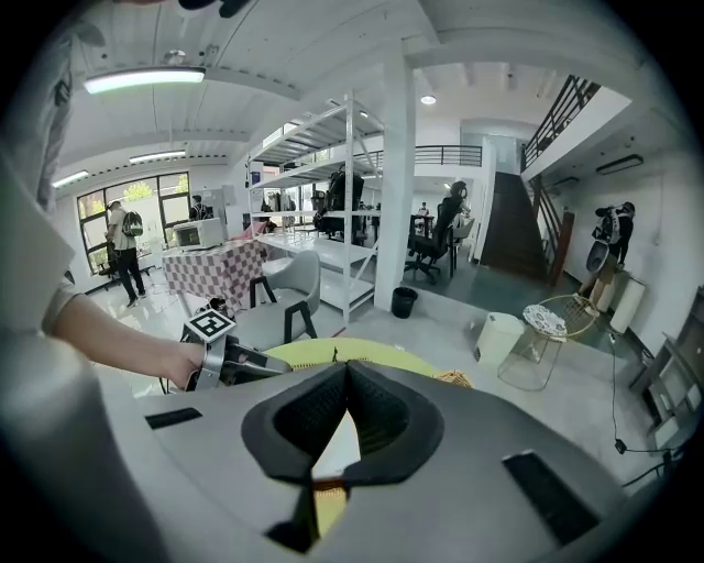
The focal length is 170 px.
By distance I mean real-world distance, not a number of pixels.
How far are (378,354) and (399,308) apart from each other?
1314mm

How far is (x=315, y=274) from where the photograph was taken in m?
0.97

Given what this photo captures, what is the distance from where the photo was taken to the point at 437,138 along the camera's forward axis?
482.4 cm

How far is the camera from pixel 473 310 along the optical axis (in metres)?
1.35

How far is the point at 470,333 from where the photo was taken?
139.3cm

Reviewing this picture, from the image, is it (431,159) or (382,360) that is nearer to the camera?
(382,360)

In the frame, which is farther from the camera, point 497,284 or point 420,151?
point 420,151

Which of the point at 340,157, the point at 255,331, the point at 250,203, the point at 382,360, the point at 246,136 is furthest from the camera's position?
the point at 246,136

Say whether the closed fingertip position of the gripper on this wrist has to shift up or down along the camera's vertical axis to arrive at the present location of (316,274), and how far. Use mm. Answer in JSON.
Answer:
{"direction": "up", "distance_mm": 81}

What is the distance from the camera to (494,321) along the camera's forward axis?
38.25 inches

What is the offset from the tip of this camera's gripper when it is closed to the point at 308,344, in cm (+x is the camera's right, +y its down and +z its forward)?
(-10.6, 13.1, 33.4)

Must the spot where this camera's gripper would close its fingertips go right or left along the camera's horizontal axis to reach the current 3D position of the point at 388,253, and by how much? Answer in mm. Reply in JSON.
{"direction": "right", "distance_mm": 394}

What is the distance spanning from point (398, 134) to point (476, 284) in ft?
6.11

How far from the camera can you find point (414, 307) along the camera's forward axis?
1735 millimetres

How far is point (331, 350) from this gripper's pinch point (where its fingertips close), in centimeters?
35.6

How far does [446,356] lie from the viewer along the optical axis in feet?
3.96

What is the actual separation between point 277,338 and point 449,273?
2.21 metres

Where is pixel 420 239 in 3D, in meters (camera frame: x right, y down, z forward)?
(0.811, -0.455, 1.771)

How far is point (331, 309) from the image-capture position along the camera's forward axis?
1.81m

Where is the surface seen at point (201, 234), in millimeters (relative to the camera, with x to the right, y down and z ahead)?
(-1287, -389, 1147)

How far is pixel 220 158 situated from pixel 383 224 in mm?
5408

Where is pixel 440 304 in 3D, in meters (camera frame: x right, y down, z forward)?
(0.919, 0.250, 1.539)

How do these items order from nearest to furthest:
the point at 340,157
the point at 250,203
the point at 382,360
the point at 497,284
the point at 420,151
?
the point at 382,360 < the point at 340,157 < the point at 497,284 < the point at 250,203 < the point at 420,151

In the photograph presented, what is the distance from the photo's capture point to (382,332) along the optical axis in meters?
1.51

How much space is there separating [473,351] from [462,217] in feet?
5.40

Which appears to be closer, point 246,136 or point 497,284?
point 497,284

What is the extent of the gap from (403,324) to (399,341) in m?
0.24
